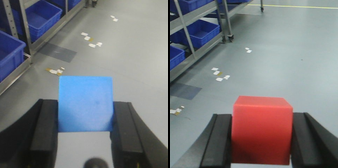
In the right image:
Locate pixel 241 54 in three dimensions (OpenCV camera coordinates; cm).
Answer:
(-16.4, -38.0, 221.3)

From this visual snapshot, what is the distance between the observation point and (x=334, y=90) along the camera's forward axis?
4.979 feet

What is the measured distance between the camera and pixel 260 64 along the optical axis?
77.97 inches

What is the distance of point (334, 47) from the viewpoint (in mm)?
2081

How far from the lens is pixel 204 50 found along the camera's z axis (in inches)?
82.92

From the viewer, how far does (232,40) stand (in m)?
2.496

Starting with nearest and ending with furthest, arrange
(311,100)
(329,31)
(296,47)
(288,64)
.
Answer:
(311,100)
(288,64)
(296,47)
(329,31)

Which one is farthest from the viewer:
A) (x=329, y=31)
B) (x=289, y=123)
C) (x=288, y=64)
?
(x=329, y=31)

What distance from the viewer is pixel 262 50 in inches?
87.65

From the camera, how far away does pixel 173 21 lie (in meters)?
1.667

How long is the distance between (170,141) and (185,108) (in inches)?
12.79

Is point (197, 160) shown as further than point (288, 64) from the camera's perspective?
No

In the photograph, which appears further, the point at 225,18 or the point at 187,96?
the point at 225,18

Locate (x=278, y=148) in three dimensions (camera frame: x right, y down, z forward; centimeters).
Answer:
(1.4, 3.7, 10.2)

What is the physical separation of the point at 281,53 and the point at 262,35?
2.043ft

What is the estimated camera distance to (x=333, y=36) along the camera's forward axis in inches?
91.06

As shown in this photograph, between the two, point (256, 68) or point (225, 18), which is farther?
point (225, 18)

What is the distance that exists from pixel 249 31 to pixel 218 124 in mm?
2821

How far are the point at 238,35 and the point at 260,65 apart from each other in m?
0.976

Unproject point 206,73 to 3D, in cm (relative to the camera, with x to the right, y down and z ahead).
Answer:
(-53.5, -11.7, 196.3)

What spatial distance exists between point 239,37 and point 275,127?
2.632 m

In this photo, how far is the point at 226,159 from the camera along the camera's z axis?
0.086 metres

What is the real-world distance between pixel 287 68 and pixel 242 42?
914mm
